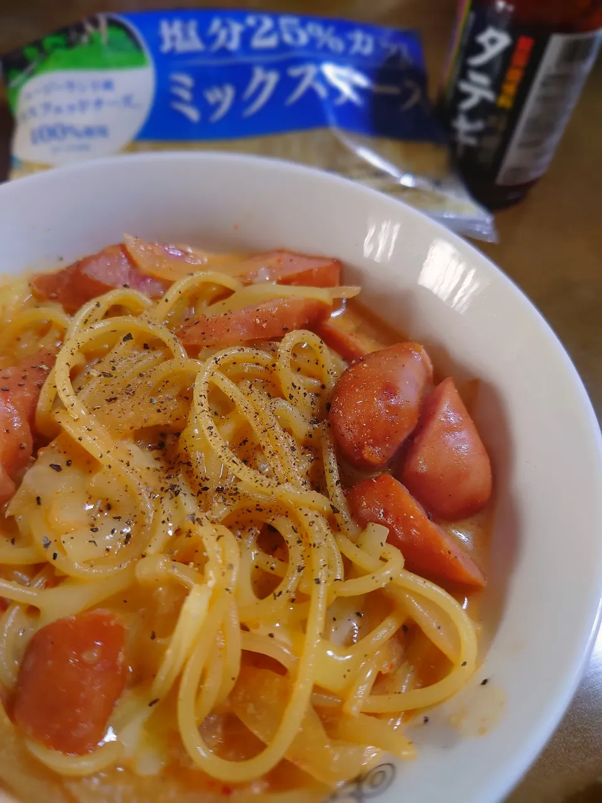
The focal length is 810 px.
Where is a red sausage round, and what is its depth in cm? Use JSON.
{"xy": [71, 681], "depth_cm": 17.3}
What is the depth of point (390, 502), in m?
0.196
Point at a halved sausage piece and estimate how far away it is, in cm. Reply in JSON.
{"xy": [254, 323], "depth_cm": 22.4}
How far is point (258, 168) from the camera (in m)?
0.244
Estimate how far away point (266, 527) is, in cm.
20.3
